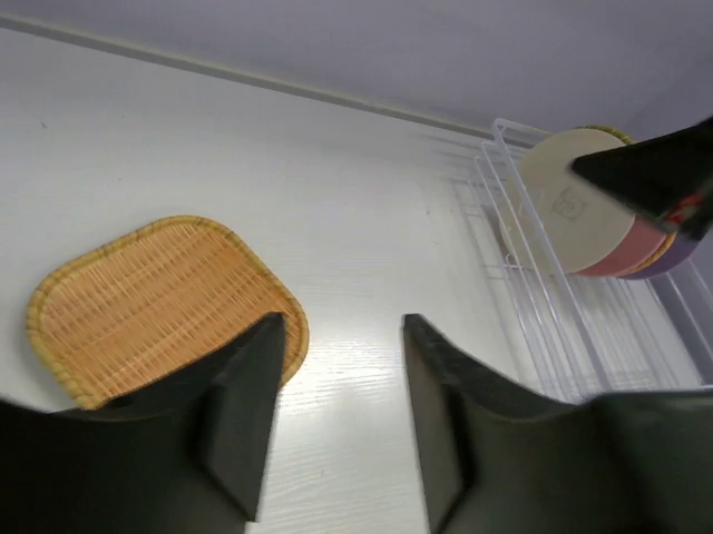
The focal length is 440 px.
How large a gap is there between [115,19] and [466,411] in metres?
0.67

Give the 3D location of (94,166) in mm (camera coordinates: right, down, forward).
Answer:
(-268, -108, 436)

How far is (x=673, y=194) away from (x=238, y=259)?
35.1 cm

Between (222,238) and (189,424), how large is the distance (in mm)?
378

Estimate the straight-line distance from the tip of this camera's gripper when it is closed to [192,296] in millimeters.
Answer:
281

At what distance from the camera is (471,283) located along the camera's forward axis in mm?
583

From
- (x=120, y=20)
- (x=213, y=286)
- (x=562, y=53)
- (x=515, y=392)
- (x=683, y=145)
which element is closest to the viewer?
(x=515, y=392)

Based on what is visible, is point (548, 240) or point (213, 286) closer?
point (213, 286)

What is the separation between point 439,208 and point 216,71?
1.214 ft

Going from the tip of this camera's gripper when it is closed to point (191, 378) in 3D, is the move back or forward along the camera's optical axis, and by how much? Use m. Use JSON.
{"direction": "back", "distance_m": 0.061}

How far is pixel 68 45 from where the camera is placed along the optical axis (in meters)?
0.51

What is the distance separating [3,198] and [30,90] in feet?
0.48

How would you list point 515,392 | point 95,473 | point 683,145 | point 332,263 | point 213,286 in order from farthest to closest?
point 332,263
point 213,286
point 683,145
point 515,392
point 95,473

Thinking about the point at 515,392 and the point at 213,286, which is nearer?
the point at 515,392

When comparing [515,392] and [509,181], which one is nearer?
[515,392]

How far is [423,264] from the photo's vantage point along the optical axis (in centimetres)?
56.2

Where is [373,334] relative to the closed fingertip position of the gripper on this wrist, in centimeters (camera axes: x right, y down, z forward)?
(2.1, 5.0, 32.4)

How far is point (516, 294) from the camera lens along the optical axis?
24.05 inches

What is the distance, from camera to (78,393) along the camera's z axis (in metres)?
0.31

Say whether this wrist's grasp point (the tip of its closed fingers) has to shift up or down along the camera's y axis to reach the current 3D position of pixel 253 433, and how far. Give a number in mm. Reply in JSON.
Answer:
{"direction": "down", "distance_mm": 23}

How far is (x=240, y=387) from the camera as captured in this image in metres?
0.09

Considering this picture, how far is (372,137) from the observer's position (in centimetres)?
65.4

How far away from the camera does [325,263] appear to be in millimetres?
496

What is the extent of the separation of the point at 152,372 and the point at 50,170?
231 millimetres

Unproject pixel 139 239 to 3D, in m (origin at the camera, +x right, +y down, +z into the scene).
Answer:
(-0.198, -0.030, 0.390)

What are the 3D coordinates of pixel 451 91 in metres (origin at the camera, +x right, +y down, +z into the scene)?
(0.158, -0.311, 0.742)

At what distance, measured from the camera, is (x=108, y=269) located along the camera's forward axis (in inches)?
14.43
